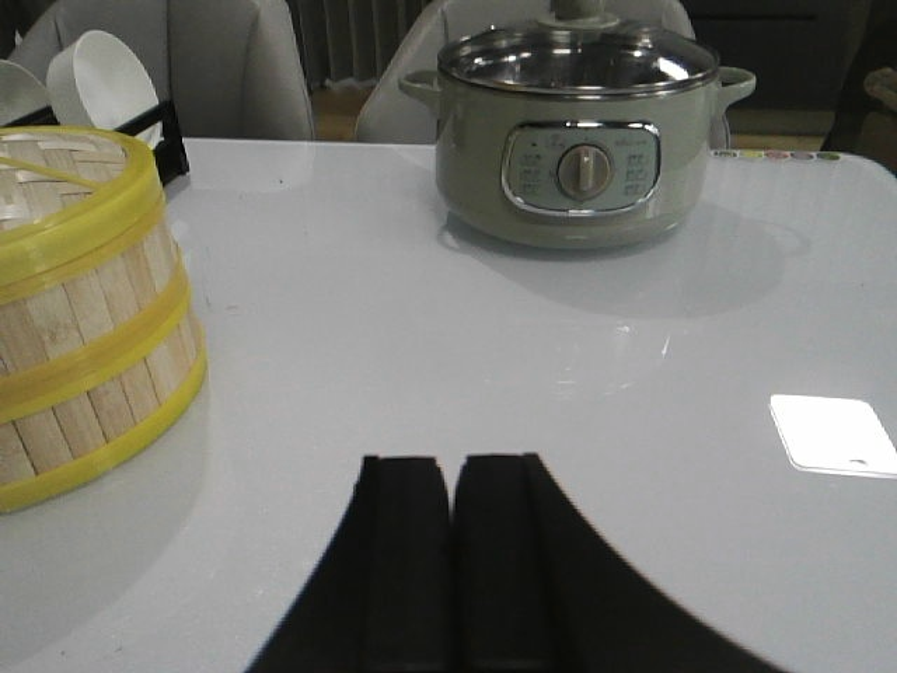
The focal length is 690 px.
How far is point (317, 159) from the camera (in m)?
0.80
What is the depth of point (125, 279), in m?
0.36
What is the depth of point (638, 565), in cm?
32.3
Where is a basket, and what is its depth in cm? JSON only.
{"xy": [101, 335], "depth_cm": 35.6}
